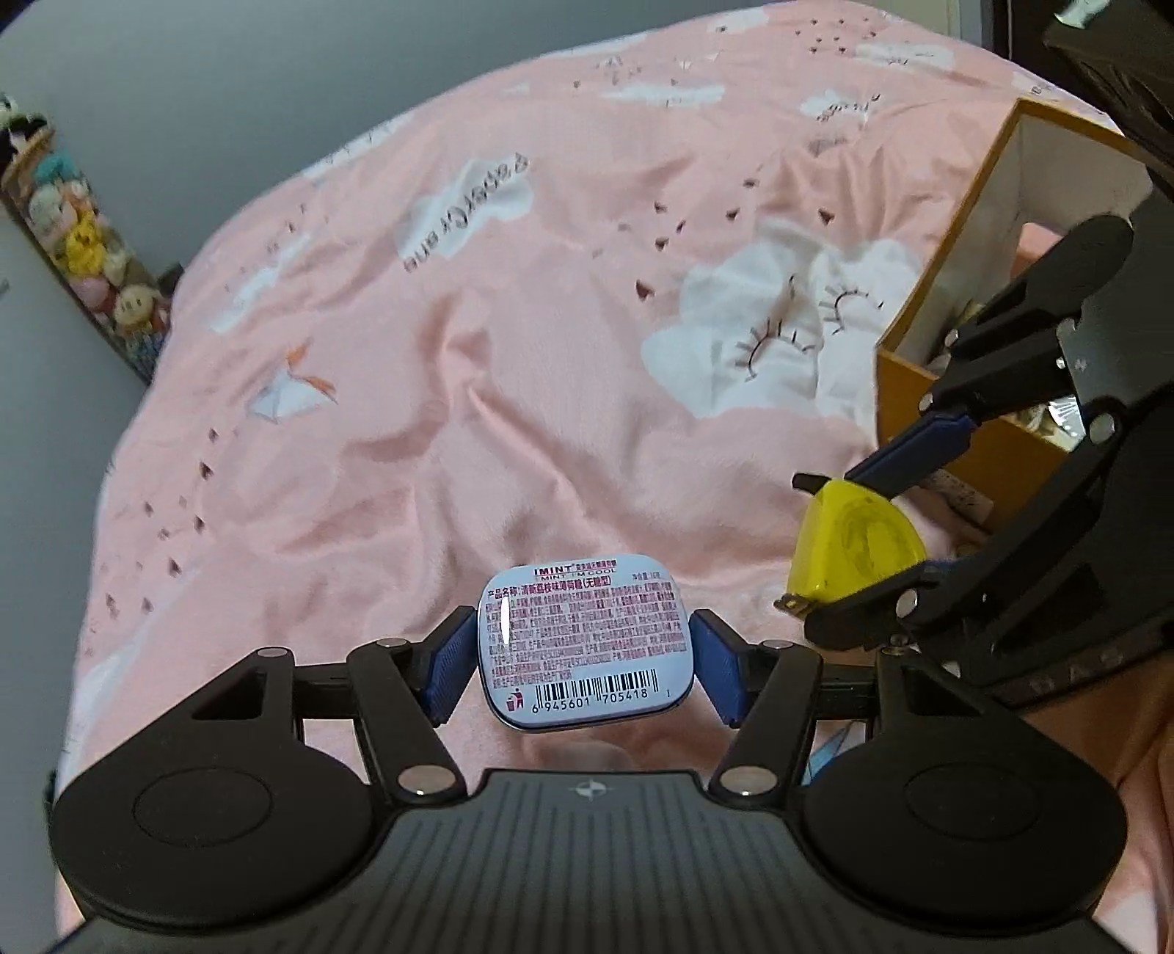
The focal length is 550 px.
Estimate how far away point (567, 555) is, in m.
0.27
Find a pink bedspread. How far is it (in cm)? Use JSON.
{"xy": [514, 382], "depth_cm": 32.1}
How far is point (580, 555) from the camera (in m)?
0.27
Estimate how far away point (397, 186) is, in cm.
53.4
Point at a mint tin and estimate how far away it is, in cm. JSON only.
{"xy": [584, 646], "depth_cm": 14.2}
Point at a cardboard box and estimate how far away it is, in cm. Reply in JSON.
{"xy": [902, 399], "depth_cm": 22.4}
